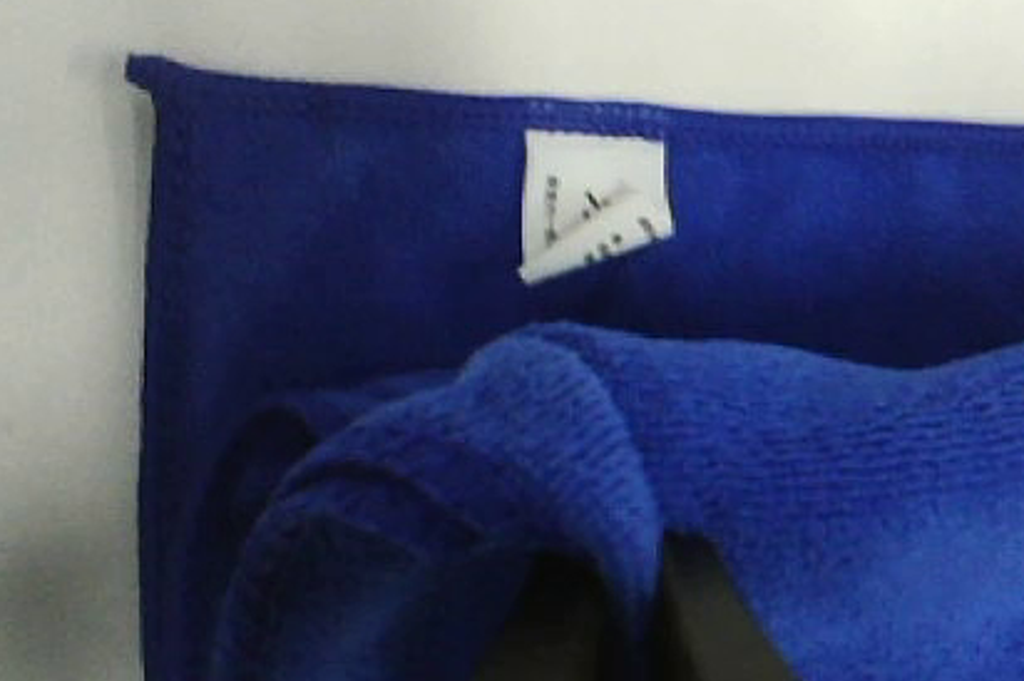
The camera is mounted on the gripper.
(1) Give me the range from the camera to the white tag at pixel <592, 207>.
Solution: about 20.2 cm
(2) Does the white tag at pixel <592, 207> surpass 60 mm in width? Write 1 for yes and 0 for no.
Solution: 0
